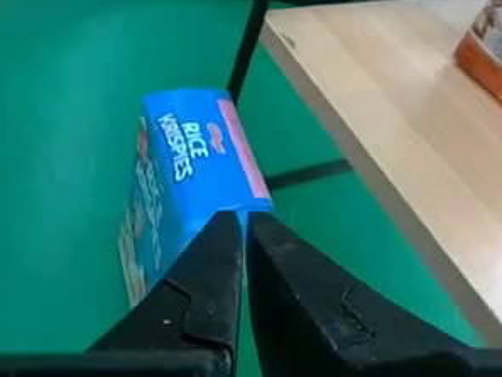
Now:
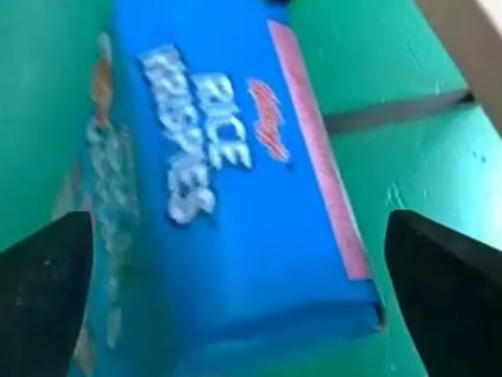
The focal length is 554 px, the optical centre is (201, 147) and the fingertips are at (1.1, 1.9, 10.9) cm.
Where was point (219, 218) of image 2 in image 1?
[194, 176]
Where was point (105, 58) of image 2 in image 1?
[142, 126]
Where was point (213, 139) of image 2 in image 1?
[191, 147]
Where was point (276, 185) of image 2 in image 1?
[220, 163]
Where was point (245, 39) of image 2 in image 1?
[206, 107]
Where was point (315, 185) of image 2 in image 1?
[238, 162]
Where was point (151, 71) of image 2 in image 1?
[163, 124]
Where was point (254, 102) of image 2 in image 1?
[209, 132]
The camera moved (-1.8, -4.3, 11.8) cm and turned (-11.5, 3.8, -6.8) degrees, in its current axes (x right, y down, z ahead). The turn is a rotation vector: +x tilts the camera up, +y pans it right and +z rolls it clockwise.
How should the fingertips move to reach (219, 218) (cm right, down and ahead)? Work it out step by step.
Match in image 1: (194, 176)
Lens distortion: small
With the camera's turn undone = (194, 176) rotated by (11.5, -3.8, 6.8) degrees = (160, 61)
Shift in y = 61 - 218 = -157 px
Pixels from centre = 61 - 147 = -86 px
Depth = (focal length * move down - pixels from centre * move ahead) / shift = (554 * (-4.3) - (-86) * 11.8) / (-157) = (-2382.2 - (-1014.8)) / (-157) = -1367.4 / (-157) = 8.7 cm
Right of the camera = (x - centre x) * depth / focal length = (219 - 201) * 8.7 / 554 = 0.3 cm
Down from the camera = (y - centre y) * depth / focal length = (218 - 147) * 8.7 / 554 = 1.1 cm
Offset = (right, down, depth) - fingertips = (0.3, 1.1, 8.7) - (1.1, 1.9, 10.9) = (-0.8, -0.8, -2.2) cm
Is that point where the fingertips would close? maybe
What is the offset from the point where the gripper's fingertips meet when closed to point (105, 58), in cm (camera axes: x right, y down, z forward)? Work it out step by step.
Match in image 1: (142, 126)
Lens distortion: small
With the camera's turn undone = (142, 126) rotated by (11.5, -3.8, 6.8) degrees = (112, 2)
Shift in y = 2 - 58 = -56 px
Pixels from centre = 2 - 147 = -145 px
Depth = (focal length * move down - pixels from centre * move ahead) / shift = (554 * (-4.3) - (-145) * 11.8) / (-56) = (-2382.2 - (-1711)) / (-56) = -671.2 / (-56) = 12.0 cm
Right of the camera = (x - centre x) * depth / focal length = (105 - 201) * 12.0 / 554 = -2.1 cm
Down from the camera = (y - centre y) * depth / focal length = (58 - 147) * 12.0 / 554 = -1.9 cm
Offset = (right, down, depth) - fingertips = (-2.1, -1.9, 12.0) - (1.1, 1.9, 10.9) = (-3.2, -3.8, 1.1) cm
Is that point where the fingertips would close? no
